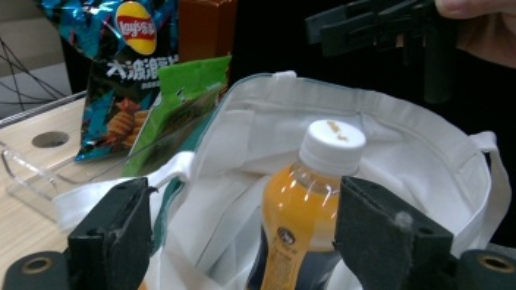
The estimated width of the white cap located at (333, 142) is 2.8 centimetres.
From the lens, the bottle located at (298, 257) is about 17.9 centimetres away.
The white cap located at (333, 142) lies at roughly 15.3 centimetres from the camera.
